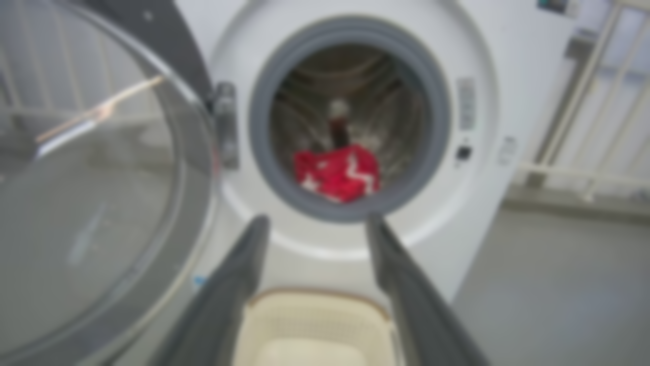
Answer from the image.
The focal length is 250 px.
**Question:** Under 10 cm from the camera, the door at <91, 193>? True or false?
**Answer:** false

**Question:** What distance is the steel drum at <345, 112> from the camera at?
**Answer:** Somewhere near 66.8 cm.

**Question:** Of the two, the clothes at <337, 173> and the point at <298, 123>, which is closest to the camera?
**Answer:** Closer: the clothes at <337, 173>

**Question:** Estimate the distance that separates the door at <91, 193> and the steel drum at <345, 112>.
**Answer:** 56.9 cm

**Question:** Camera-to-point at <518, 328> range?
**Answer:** I'd say 60.6 cm.

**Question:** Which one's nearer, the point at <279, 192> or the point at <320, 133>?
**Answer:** That would be the point at <279, 192>.

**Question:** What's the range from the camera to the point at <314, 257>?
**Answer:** Depth: 47.5 cm.

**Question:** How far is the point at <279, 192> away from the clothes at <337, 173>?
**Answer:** 14.6 cm

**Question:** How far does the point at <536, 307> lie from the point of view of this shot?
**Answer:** Maybe 67.0 cm.

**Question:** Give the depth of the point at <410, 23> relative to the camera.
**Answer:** Maybe 32.2 cm.

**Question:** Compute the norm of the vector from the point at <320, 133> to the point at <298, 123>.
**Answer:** About 6.5 cm apart.

